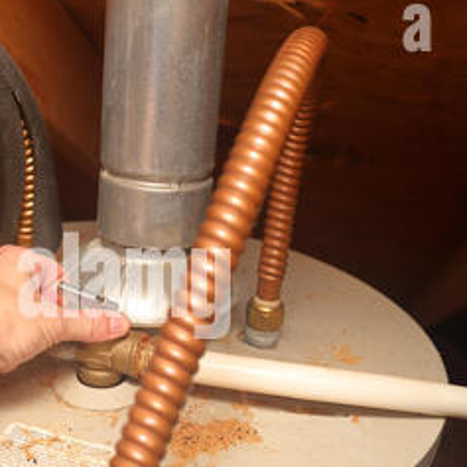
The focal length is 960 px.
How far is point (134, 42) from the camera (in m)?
0.72
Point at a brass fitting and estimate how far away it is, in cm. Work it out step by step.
Location: (115, 359)
Endpoints: (77, 373), (154, 343)
Apparent size = sqrt((154 - 77)^2 + (373 - 343)^2) = 83 px
Physical size: about 6.7 cm
Depth = focal length * physical size / apparent size = 960 * 6.7 / 83 = 77.5 cm
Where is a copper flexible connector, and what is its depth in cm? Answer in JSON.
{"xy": [201, 288], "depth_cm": 57.7}
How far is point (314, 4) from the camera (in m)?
0.89
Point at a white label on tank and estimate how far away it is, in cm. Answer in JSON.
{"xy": [48, 460], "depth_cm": 73.3}
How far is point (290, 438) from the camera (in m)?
0.77
